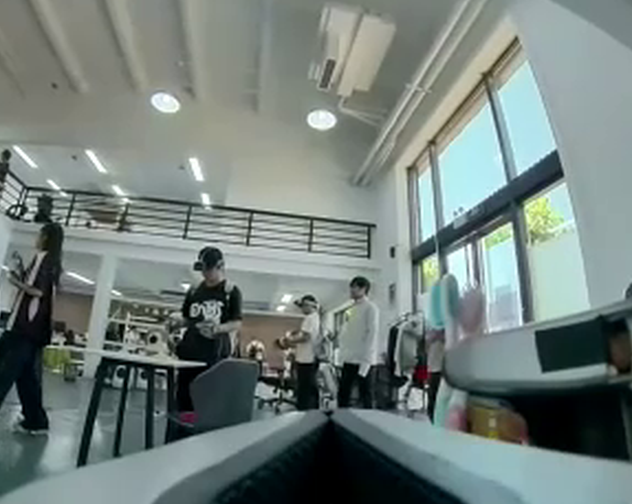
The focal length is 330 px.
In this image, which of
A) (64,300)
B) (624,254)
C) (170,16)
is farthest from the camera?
(64,300)

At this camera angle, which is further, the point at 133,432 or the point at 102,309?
the point at 102,309

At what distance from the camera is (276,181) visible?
251.43 inches

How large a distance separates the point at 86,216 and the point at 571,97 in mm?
7674

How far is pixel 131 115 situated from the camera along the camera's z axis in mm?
6190

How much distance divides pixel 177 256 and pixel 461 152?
16.014ft

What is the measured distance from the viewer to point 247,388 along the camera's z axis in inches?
71.98

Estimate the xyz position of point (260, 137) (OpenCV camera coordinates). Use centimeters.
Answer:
(-113.9, -236.8, 655.6)

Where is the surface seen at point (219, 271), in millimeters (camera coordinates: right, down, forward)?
(-722, 151, 2412)

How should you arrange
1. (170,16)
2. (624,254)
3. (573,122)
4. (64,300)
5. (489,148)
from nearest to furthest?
(624,254) < (573,122) < (489,148) < (170,16) < (64,300)

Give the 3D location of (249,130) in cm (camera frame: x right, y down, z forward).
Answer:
(-137.6, -252.0, 655.2)

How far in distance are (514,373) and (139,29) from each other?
270.63 inches

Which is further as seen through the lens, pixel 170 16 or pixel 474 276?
pixel 170 16

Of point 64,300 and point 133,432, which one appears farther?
point 64,300

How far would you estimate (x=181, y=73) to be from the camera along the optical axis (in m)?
5.74

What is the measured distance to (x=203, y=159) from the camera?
21.042ft

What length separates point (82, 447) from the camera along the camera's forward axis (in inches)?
57.56

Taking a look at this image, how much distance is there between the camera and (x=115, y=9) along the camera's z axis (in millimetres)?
4180

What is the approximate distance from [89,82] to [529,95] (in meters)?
7.83

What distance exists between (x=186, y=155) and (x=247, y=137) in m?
1.32

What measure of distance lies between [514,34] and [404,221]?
3264 millimetres

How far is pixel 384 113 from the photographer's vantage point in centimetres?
557.8

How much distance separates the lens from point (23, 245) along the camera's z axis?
499.3cm
